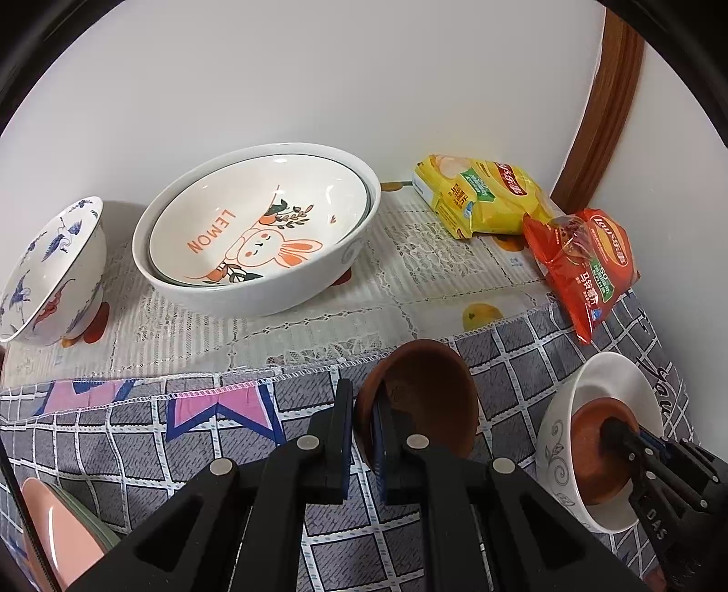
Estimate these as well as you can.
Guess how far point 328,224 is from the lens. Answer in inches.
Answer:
9.3in
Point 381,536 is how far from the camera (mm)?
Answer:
123mm
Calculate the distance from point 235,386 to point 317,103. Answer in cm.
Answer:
27.2cm
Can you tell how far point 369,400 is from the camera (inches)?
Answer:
4.1in
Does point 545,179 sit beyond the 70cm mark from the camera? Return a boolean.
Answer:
false
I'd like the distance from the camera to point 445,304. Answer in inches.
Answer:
8.3in
